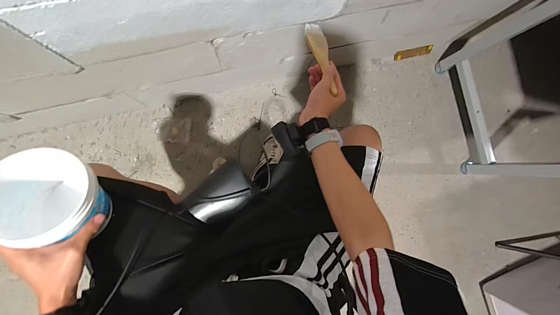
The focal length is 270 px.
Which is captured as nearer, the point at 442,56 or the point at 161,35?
the point at 161,35

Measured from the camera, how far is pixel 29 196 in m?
0.395

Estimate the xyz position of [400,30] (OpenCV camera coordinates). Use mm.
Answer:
(377, -396, 830)

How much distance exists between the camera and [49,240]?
0.339 m

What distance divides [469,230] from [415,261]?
3.405ft

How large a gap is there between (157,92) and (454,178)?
121.6cm

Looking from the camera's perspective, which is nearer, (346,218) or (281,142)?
(346,218)

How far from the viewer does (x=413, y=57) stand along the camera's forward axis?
110.2 centimetres

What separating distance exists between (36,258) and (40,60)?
0.495 metres

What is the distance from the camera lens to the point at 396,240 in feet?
3.449

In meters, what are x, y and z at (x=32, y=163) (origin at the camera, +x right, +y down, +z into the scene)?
(-0.364, 0.009, 0.390)

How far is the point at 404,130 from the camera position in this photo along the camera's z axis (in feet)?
3.618

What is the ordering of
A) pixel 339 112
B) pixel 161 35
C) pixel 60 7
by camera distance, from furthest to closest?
pixel 339 112, pixel 161 35, pixel 60 7

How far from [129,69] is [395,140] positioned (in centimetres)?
95.2

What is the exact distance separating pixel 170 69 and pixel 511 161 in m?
1.436

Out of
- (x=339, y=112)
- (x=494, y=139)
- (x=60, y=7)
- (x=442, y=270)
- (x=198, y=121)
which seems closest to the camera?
(x=442, y=270)

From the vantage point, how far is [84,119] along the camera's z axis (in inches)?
34.93

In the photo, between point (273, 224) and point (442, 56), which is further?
point (442, 56)

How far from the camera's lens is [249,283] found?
1.318 ft

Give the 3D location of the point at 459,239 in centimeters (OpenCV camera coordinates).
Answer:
(75.4, 34.4, 111.7)

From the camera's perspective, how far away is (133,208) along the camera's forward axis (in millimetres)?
476

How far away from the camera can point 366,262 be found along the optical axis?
32.9 cm

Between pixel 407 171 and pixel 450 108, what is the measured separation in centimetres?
35.0
